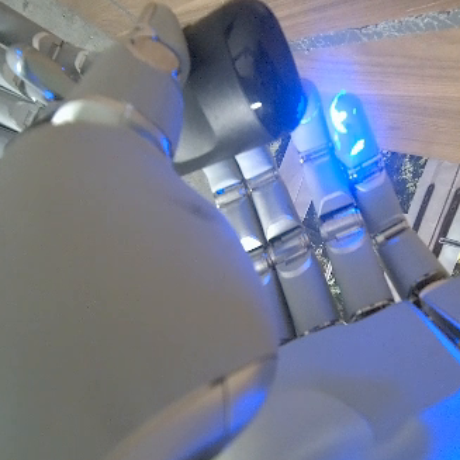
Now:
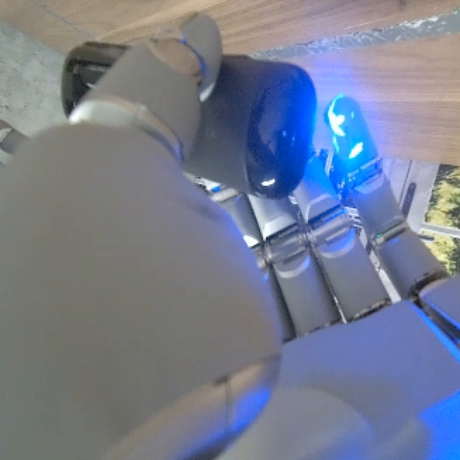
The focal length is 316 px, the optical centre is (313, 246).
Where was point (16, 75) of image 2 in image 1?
hidden
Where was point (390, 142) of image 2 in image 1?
[439, 142]
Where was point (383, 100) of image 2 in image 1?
[438, 95]
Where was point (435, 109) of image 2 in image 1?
out of view
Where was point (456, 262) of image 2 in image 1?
out of view
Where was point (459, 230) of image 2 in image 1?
out of view
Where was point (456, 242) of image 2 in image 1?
out of view
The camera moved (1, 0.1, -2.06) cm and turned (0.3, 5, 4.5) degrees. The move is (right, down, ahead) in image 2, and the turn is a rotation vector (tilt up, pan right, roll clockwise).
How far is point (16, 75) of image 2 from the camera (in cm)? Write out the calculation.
Same point in image 1: hidden, so can't triangulate
Estimated depth ≈ 60.6 cm
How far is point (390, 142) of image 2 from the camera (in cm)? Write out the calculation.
Same point in image 1: (439, 142)
Lens distortion: small, but non-square pixels can throw off triangulation
Estimated depth ≈ 47.4 cm
